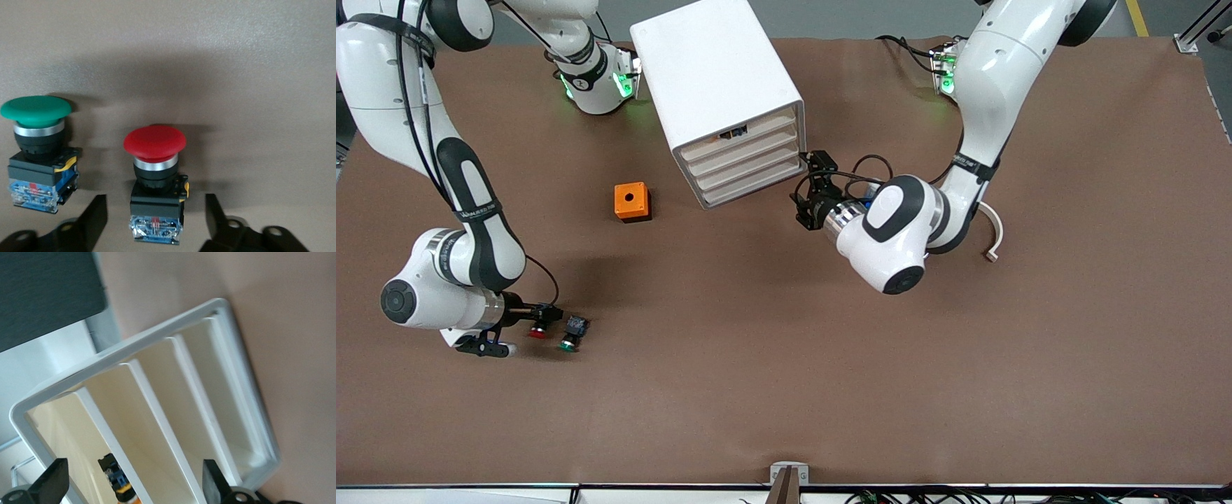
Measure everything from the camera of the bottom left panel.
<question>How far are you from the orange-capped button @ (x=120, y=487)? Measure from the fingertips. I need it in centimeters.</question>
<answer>roughly 14.7 centimeters</answer>
